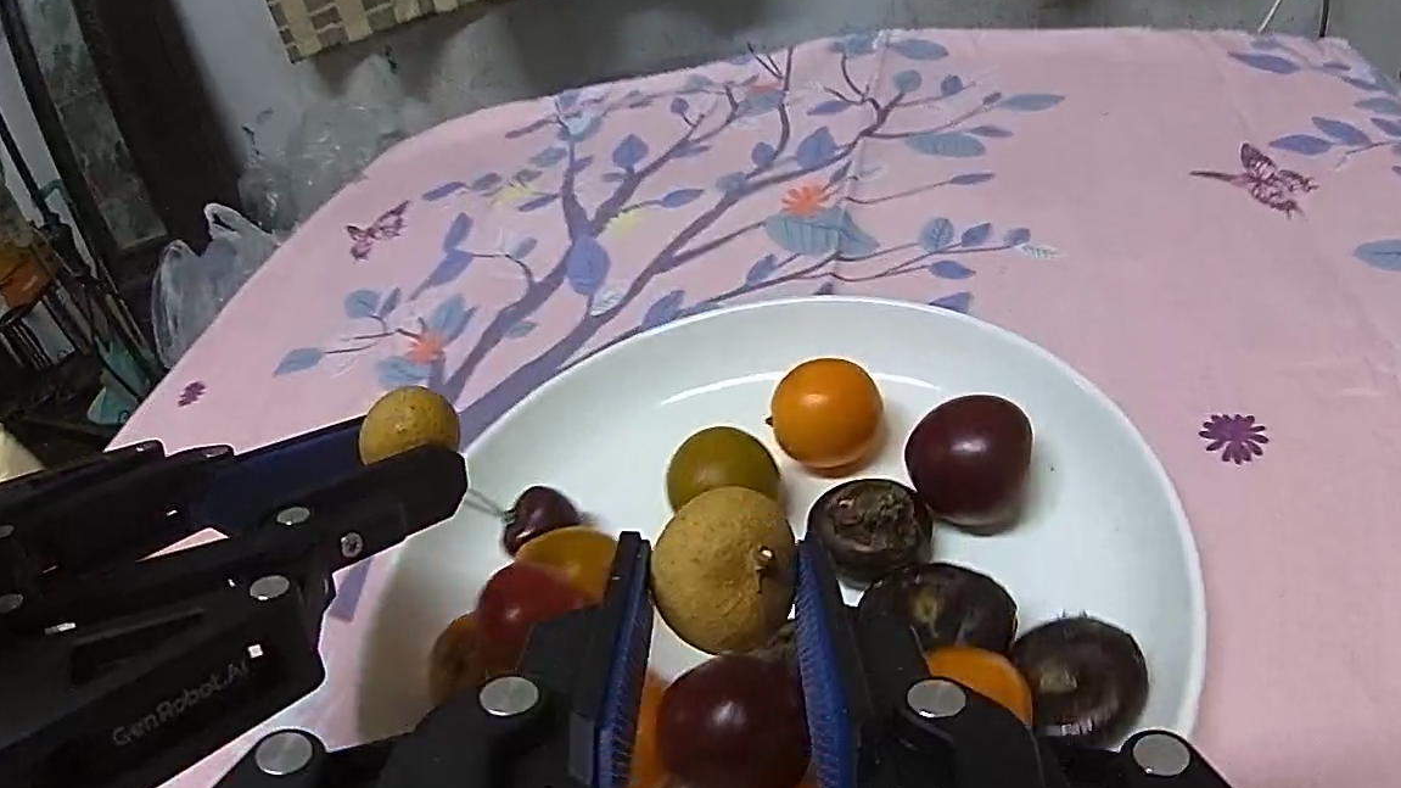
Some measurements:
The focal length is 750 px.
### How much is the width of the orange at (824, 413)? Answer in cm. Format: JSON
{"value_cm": 3.7}

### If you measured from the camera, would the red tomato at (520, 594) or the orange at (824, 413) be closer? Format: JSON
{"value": "red tomato"}

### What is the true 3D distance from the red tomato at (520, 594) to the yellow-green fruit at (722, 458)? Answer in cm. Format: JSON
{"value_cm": 7.8}

